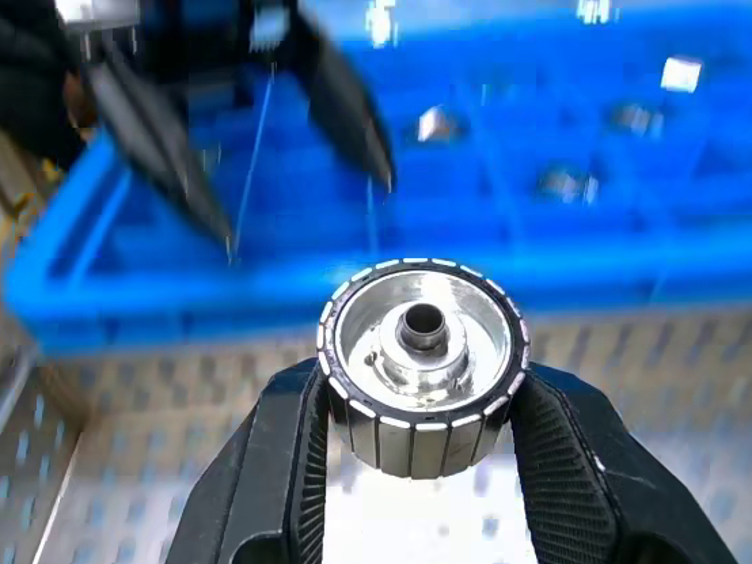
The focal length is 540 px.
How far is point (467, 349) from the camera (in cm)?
8.8
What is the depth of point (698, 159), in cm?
25.4
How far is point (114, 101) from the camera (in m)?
0.150
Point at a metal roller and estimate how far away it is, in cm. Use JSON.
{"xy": [425, 337], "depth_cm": 8.4}
